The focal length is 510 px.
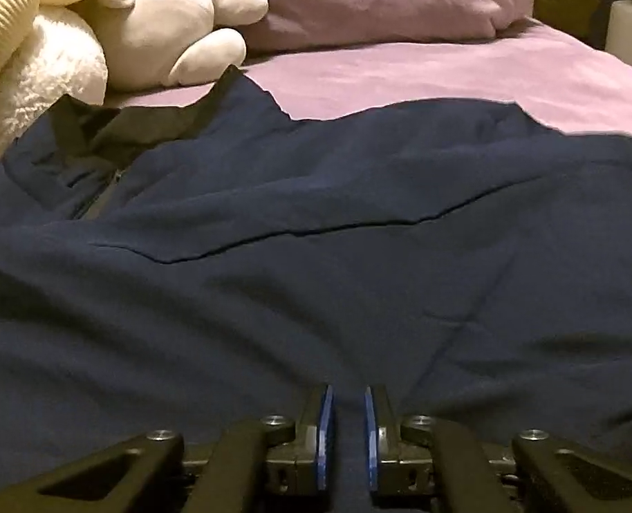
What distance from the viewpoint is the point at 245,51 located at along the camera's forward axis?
1.723ft

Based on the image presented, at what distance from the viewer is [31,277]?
7.69 inches

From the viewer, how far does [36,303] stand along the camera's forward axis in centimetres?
19.0

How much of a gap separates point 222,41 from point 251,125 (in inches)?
9.75

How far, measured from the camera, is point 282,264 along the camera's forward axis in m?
0.183

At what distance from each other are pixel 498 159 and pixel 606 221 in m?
0.051

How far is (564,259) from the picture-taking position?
16.2 cm

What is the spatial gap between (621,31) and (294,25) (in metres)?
1.791

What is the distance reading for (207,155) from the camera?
0.967 ft

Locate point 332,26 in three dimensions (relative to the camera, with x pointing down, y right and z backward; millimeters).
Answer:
(-271, 17, -566)

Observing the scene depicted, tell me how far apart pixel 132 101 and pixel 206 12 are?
129 mm

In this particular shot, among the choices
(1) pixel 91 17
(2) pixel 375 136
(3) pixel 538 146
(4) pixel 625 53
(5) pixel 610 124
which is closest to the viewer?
(3) pixel 538 146

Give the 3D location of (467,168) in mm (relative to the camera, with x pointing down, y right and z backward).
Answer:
(-35, 60, -197)

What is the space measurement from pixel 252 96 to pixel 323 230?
19.3cm

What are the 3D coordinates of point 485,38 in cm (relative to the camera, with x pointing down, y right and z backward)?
(-27.3, 20.5, -57.6)

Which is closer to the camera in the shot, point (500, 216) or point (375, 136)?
point (500, 216)

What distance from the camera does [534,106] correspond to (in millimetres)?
374

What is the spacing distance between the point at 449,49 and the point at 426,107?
0.303m

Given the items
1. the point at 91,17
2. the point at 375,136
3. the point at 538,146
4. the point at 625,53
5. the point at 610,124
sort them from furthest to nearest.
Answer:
the point at 625,53 > the point at 91,17 > the point at 610,124 > the point at 375,136 > the point at 538,146

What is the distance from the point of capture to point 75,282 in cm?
19.3

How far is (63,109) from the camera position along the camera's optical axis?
0.347 meters

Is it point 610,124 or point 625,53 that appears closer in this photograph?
point 610,124

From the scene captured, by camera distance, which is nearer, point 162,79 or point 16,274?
point 16,274
